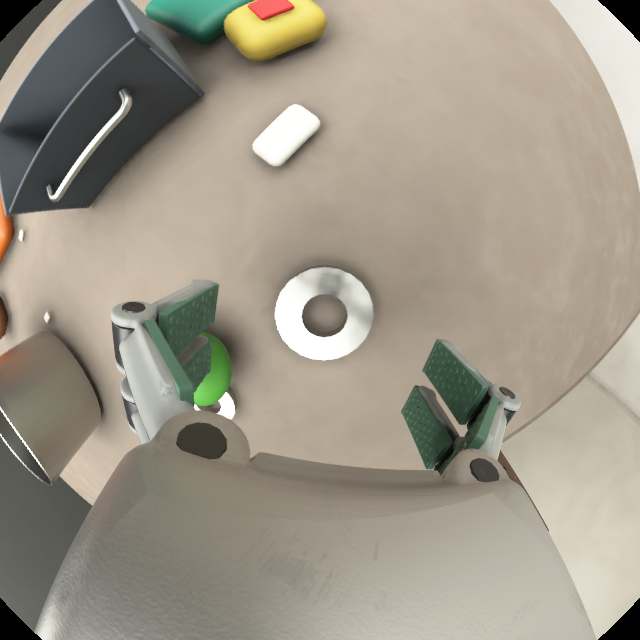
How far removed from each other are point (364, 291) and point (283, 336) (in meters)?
0.065

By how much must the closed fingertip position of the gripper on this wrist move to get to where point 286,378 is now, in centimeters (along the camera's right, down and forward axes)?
(-2.8, 2.9, 7.6)

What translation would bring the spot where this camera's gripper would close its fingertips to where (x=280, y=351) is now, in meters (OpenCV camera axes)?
(-0.031, 0.006, 0.067)

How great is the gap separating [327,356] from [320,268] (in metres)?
0.064

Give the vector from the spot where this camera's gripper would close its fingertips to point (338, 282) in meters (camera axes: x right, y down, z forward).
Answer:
(0.012, -0.043, 0.038)

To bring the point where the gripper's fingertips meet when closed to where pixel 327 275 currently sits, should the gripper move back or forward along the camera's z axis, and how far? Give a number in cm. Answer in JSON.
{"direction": "forward", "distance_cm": 3.7}

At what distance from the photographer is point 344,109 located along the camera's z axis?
5.19 inches

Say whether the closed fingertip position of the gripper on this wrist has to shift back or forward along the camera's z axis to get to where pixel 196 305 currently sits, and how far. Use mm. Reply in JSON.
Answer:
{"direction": "back", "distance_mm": 36}

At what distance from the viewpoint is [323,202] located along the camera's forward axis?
0.513 feet

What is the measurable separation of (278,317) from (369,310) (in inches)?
2.47

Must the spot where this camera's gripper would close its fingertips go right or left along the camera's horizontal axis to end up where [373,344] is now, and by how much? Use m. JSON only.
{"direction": "right", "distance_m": 0.041}

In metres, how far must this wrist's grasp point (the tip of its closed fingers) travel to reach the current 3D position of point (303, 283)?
0.058

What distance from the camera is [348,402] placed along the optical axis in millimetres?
214

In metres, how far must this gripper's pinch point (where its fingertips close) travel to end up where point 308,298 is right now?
0.054

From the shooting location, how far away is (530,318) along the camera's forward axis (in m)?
0.188

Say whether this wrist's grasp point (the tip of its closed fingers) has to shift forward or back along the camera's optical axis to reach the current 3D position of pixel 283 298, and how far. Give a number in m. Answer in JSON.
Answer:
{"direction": "forward", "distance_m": 0.042}

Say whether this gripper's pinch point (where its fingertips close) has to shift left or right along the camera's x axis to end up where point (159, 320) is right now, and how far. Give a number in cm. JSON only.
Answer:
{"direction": "left", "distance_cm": 5.2}

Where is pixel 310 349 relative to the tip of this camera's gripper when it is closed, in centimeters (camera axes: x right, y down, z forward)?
(-0.7, 0.3, 5.6)

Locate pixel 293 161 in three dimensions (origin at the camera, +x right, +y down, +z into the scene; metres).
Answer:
(-0.018, -0.105, 0.146)

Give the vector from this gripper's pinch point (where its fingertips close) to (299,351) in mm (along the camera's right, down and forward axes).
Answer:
(-15, 4, 56)
